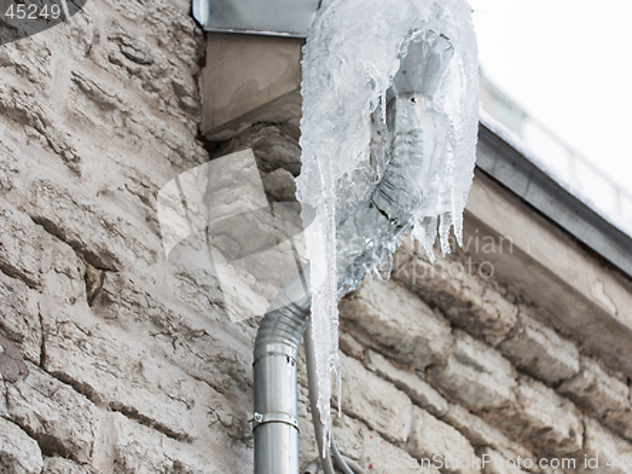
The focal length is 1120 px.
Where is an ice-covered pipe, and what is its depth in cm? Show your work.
Pixel: (403, 162)
Edges: (346, 291), (443, 37)
Size in the image = √((443 − 346)² + (291 − 37)²) = 272 px
True size ≈ 71.4 cm
Depth = focal length × true size ÷ size in the image = 1120 × 71.4 ÷ 272 = 294.0 cm
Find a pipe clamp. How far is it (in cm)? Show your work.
Pixel: (272, 419)
Edges: (249, 422), (296, 419)
Size in the image = √((296 − 249)² + (422 − 419)²) = 47 px
True size ≈ 12.0 cm
Depth = focal length × true size ÷ size in the image = 1120 × 12.0 ÷ 47 = 286.0 cm
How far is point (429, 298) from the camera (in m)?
3.797
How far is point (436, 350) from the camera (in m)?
3.709
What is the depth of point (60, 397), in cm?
258.9
